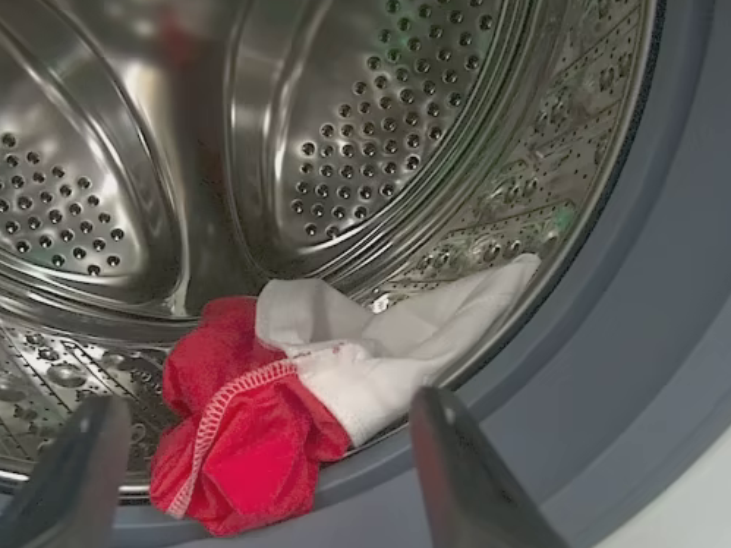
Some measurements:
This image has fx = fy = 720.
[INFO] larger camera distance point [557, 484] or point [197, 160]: Point [197, 160]
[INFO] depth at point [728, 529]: 21 centimeters
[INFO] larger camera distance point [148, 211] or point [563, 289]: Point [148, 211]
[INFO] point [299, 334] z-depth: 27 centimeters
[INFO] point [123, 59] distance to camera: 45 centimeters
